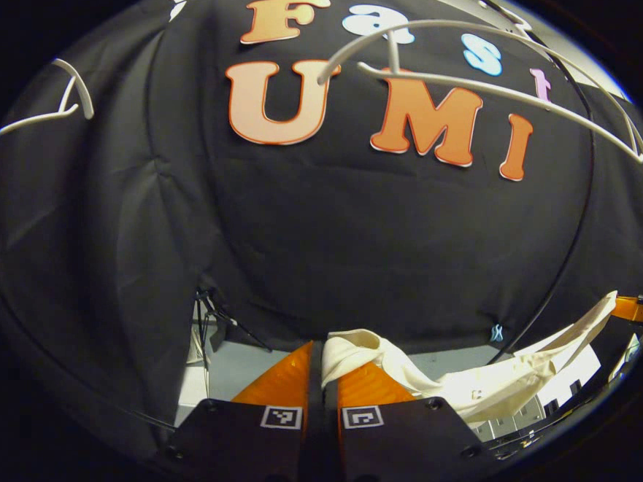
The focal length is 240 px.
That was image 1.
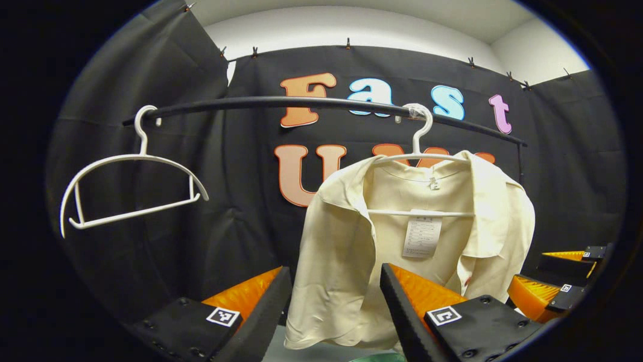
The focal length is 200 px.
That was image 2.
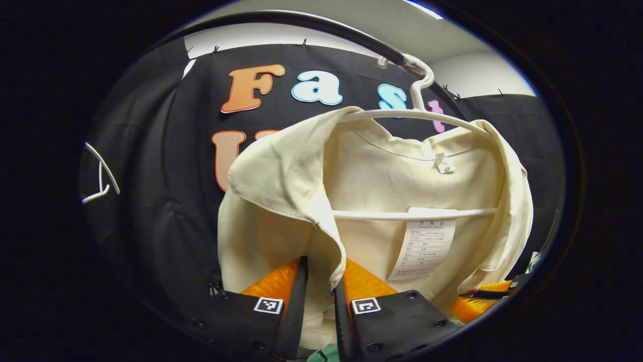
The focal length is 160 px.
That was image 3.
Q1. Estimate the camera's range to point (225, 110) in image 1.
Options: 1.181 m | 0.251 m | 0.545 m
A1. 0.545 m

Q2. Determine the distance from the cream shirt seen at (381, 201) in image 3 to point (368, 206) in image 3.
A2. 0.013 m

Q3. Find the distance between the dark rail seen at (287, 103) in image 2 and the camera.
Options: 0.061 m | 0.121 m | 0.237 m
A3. 0.237 m

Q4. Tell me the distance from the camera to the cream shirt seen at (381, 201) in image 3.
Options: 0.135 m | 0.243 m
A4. 0.135 m

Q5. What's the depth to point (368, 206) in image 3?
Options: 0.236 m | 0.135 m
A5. 0.135 m

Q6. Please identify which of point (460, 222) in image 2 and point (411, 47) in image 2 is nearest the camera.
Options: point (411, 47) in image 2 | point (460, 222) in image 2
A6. point (460, 222) in image 2

